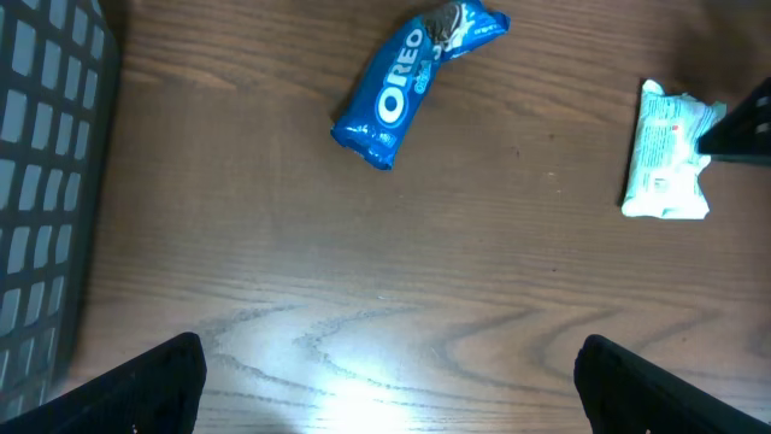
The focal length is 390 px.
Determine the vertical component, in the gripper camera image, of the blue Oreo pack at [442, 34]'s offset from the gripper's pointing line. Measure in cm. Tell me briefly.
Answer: Should be 7cm up.
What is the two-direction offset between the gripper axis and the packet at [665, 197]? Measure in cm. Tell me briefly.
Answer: The gripper should go 28cm to the right and 8cm down.
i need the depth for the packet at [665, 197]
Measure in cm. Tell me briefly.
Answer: 39cm.
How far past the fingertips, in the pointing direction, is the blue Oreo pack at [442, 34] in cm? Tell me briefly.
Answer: 28cm forward.
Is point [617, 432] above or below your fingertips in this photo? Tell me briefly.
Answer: Point [617, 432] appears below the fingertips in the photo.
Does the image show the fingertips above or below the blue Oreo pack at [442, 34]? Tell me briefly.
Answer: The fingertips appear below the blue Oreo pack at [442, 34] in the image.
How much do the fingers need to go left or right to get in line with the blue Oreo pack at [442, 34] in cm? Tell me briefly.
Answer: For the blue Oreo pack at [442, 34]: 4cm to the right.
